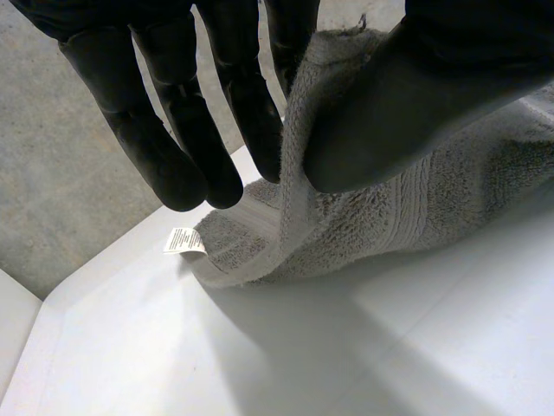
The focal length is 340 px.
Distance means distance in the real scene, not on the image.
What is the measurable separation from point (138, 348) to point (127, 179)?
38.4 cm

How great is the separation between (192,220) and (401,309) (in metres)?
0.36

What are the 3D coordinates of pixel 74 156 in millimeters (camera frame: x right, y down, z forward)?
(-341, -91, 565)

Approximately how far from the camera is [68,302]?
502 millimetres

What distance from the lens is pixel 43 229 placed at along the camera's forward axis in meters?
0.57

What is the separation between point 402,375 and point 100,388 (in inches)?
9.95

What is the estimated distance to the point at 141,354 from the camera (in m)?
0.29

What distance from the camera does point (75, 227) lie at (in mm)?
592

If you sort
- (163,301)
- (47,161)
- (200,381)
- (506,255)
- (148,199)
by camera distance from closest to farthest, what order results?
1. (506,255)
2. (200,381)
3. (163,301)
4. (47,161)
5. (148,199)

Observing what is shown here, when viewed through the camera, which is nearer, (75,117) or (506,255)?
(506,255)

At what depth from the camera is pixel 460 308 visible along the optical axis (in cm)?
17.2

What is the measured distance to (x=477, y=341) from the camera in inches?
6.07

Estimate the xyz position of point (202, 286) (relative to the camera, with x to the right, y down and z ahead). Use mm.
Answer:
(-73, 73, 328)

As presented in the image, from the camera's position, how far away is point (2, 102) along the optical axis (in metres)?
0.51

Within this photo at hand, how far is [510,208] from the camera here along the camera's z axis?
202 millimetres

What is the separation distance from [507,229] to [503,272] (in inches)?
1.29

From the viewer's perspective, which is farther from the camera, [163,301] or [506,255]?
[163,301]
